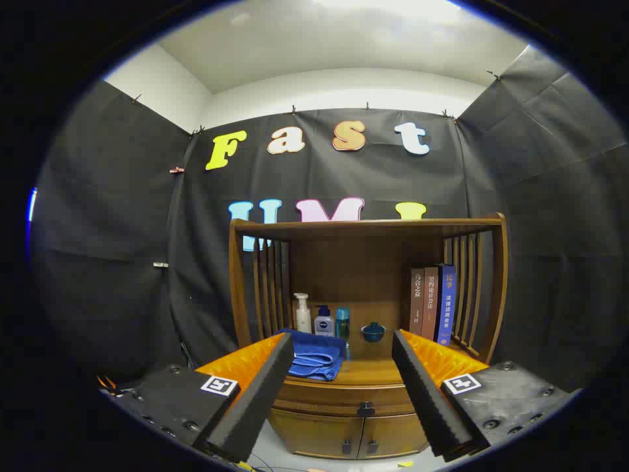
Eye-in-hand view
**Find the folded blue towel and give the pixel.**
[315, 358]

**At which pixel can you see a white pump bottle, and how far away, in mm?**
[302, 314], 595 mm

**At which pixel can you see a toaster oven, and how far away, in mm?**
Toaster oven not visible

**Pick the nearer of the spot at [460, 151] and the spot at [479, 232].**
The spot at [479, 232]

